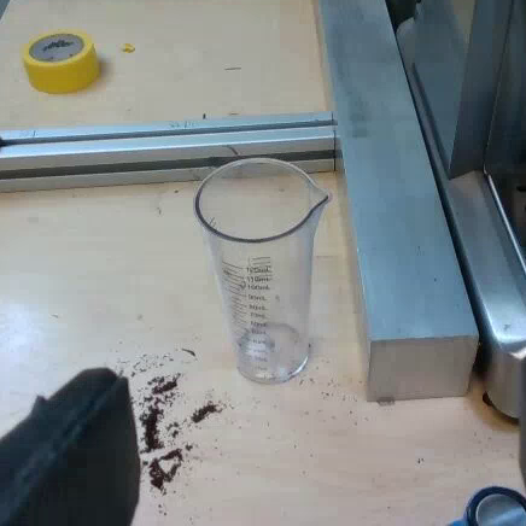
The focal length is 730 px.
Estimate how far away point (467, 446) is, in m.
0.35
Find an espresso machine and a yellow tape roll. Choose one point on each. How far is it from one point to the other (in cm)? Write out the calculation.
Espresso machine: at (522, 42), depth ≈ 35.9 cm
Yellow tape roll: at (59, 58), depth ≈ 55.9 cm
Difference in the image plane ≈ 29.7 cm
Depth difference = 55.9 − 35.9 = 20.0 cm
Distance = √(difference in the image plane² + depth difference²) = √(29.7² + 20.0²) = 35.8 cm
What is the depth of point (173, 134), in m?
0.49
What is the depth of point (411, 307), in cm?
34.8
